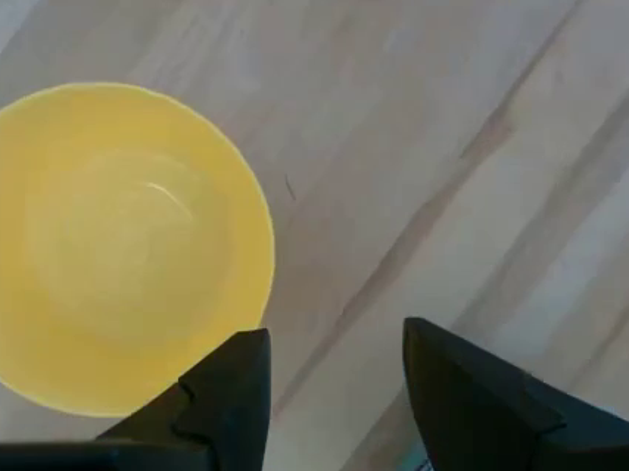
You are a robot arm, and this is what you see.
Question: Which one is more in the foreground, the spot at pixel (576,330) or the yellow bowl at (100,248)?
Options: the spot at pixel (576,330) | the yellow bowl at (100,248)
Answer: the yellow bowl at (100,248)

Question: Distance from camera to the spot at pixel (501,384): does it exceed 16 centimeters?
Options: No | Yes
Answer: No

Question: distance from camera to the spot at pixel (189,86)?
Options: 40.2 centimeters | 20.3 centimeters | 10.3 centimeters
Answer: 20.3 centimeters

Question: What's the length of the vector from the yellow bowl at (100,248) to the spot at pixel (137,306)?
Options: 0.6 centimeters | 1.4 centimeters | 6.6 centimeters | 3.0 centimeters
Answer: 3.0 centimeters

